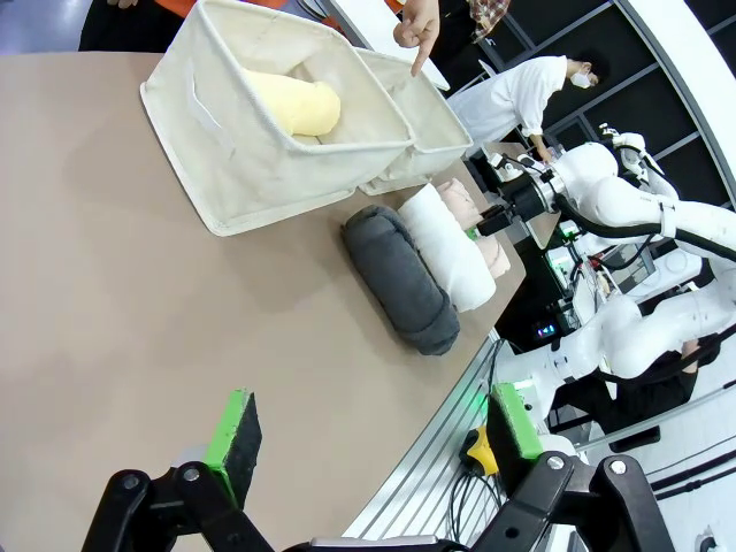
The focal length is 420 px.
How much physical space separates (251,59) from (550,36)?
4.115 meters

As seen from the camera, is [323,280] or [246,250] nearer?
[246,250]

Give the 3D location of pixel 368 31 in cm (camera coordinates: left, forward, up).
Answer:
(-0.4, 115.6, 79.4)

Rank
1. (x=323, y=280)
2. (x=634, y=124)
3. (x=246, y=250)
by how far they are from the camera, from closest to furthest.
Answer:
1. (x=246, y=250)
2. (x=323, y=280)
3. (x=634, y=124)

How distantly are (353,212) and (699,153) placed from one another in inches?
158.89

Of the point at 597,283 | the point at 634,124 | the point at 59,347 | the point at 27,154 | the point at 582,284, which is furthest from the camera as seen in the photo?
the point at 634,124

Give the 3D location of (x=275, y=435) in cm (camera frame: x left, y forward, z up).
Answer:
(8.3, 35.4, -13.8)

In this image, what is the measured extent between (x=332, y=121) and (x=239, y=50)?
0.177 m

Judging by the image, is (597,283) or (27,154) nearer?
(27,154)

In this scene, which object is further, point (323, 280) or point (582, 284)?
point (582, 284)

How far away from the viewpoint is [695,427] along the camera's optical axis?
210.9 cm

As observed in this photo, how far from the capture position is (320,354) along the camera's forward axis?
43.8 cm

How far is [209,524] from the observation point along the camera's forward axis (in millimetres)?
74

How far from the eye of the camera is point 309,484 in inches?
13.95

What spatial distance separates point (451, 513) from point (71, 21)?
2.236 meters

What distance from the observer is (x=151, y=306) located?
320mm

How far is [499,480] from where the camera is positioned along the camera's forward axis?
0.801 meters

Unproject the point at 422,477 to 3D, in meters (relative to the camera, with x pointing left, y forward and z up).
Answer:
(-0.095, 0.659, -0.335)

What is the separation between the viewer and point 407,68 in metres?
0.775

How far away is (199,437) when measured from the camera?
30.1 centimetres

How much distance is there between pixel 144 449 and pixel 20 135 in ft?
0.989

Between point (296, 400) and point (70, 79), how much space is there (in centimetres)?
41.9

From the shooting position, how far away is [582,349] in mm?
893
